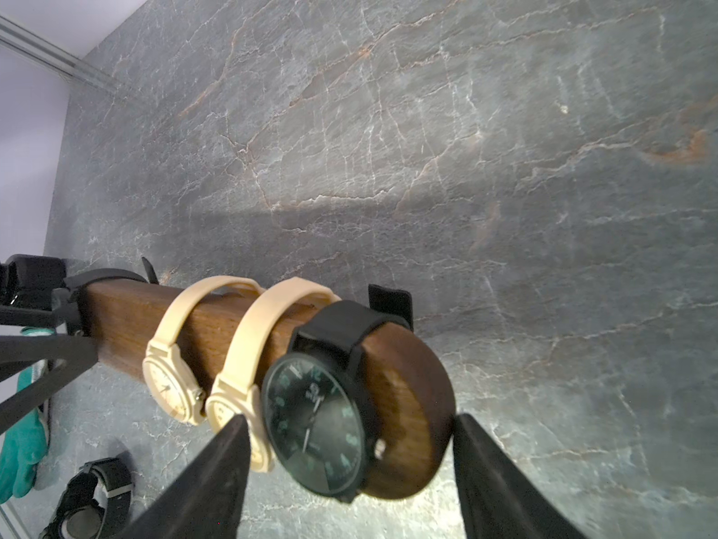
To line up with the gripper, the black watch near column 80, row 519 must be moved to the right in this image.
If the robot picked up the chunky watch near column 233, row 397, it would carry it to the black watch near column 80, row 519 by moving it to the left in the frame.
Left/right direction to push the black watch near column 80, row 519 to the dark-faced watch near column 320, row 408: right.
